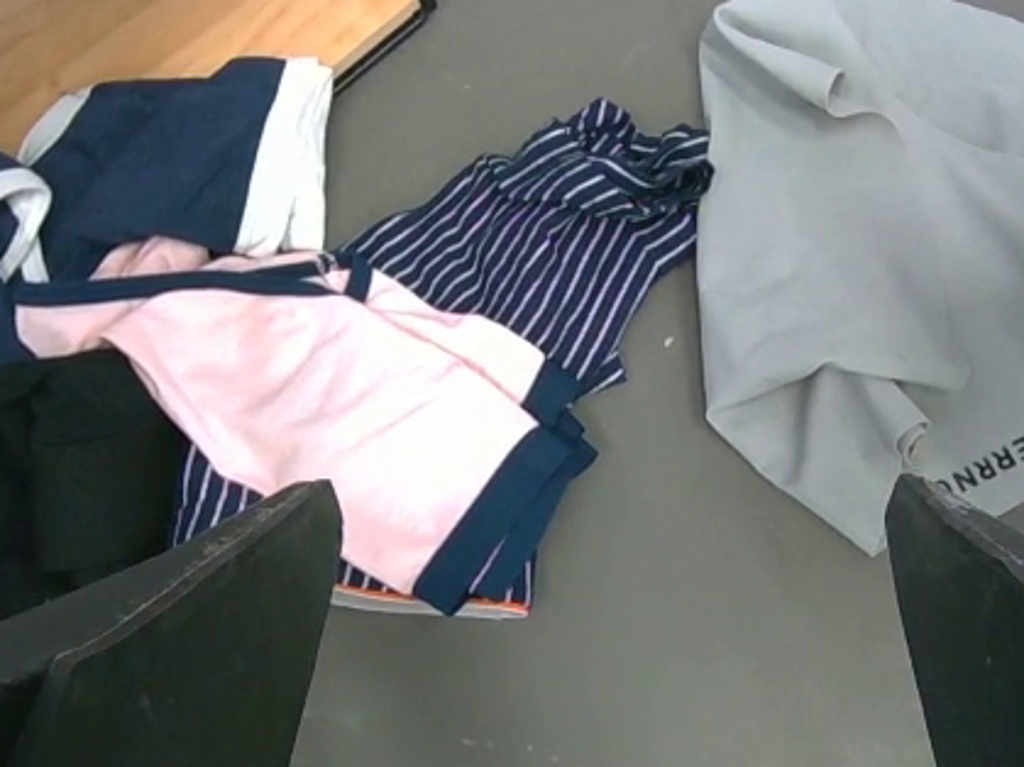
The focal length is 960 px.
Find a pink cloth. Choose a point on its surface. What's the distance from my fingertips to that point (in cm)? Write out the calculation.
Where the fingertips would meet: at (607, 505), depth ≈ 14.9 cm
Pink cloth: at (384, 394), depth ≈ 32.2 cm
Forward = object depth - fingertip depth = 32.2 - 14.9 = 17.3 cm
Right of the fingertips ≈ -7.4 cm
Down from the fingertips ≈ -1.5 cm
Straight-line distance = √(forward² + right² + down²) = √(17.3² + (-7.4)² + (-1.5)²) = 18.9 cm
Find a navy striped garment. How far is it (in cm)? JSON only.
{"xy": [548, 240], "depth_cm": 34.4}
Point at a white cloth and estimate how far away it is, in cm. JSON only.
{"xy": [927, 269], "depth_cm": 35.8}
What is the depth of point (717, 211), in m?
0.37
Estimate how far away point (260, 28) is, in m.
0.39
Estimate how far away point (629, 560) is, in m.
0.34
